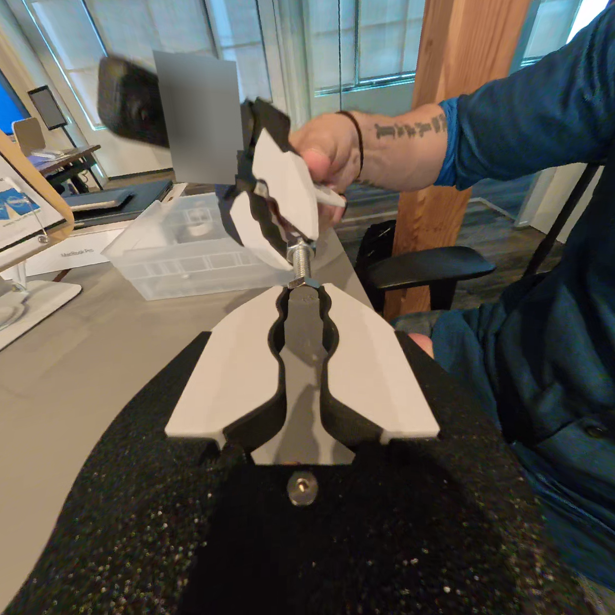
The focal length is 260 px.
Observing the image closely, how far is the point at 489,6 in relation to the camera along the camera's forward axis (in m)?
0.575

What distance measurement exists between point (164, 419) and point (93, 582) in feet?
0.097

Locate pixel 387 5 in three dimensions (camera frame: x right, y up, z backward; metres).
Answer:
(1.060, 4.012, -3.457)

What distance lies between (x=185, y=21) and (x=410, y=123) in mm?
5183

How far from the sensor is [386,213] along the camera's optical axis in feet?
7.642

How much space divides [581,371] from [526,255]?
183.1 centimetres

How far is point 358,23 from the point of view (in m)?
3.512

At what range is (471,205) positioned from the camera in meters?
2.287

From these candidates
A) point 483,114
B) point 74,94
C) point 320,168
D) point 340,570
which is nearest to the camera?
point 340,570

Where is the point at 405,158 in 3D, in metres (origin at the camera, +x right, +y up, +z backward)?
(0.128, 0.197, -0.344)

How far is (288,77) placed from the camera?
3.754 meters

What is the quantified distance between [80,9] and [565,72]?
5757 millimetres

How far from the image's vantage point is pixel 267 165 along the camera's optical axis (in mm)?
169

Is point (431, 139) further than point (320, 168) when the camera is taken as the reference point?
Yes

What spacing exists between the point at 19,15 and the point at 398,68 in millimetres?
5056

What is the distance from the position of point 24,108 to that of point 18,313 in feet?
14.681

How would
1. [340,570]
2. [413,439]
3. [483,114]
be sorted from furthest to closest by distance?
[483,114] > [413,439] > [340,570]

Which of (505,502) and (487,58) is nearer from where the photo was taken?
(505,502)

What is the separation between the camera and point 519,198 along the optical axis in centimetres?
224.0

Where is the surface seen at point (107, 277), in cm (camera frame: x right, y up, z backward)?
(-40.1, 6.0, -51.8)

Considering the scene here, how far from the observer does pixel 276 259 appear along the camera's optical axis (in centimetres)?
16.2

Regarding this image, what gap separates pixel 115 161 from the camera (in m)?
4.353

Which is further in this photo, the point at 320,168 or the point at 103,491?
the point at 320,168
